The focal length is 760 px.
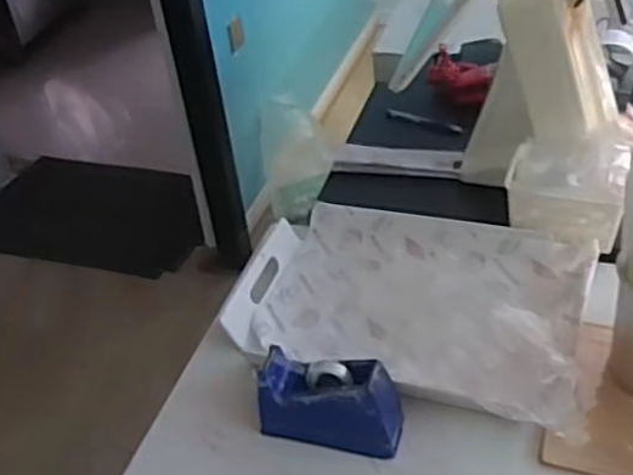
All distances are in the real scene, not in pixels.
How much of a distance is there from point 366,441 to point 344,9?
2213 mm

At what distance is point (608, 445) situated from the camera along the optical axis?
2.672 feet

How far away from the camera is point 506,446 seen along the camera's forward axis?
2.424 feet

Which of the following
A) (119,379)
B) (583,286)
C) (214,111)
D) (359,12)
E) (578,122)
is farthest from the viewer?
(359,12)

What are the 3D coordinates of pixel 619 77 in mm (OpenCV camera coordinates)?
(512, -271, 1293)

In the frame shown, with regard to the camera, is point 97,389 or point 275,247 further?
point 97,389

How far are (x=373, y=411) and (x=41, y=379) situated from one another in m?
1.731

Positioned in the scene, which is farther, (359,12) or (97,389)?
(359,12)

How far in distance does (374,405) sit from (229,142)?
1540 millimetres

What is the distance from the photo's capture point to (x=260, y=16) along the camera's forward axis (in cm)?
220.7

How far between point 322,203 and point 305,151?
1.592 meters

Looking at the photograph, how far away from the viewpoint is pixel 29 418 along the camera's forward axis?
217.8 cm

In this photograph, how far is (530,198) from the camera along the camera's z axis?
3.011 ft

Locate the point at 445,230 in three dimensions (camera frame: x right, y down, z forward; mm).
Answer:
(162, -9, 962)

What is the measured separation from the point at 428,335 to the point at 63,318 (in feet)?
5.398

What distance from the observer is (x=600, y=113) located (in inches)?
38.12

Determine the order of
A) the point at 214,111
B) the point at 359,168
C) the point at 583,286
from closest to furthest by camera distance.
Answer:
the point at 583,286
the point at 359,168
the point at 214,111

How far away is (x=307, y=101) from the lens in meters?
2.572

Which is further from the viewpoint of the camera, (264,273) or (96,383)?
(96,383)

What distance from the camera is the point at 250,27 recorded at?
216.5cm

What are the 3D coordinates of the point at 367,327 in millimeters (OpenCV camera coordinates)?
(58, 103, 877)

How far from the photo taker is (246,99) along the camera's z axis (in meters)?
2.197

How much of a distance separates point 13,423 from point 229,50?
120.9 cm
